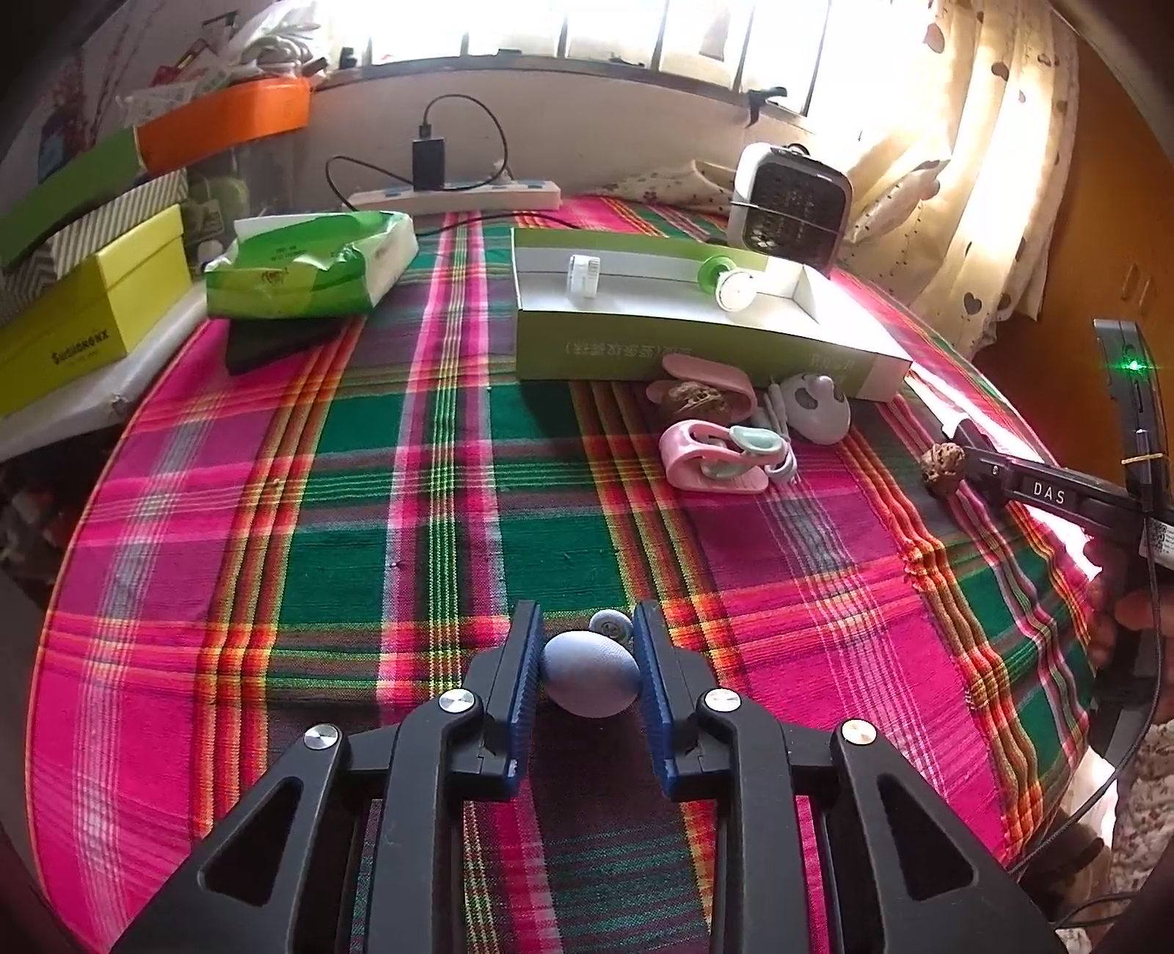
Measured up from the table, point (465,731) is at 4 cm.
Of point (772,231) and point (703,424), point (772,231) is higher.
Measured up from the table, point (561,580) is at 0 cm.
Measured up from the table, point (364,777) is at 4 cm.
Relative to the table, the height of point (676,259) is 2 cm.
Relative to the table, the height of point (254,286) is 4 cm.
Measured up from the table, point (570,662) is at 2 cm.
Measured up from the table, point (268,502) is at 0 cm.
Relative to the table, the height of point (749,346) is 3 cm.
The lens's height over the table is 12 cm.
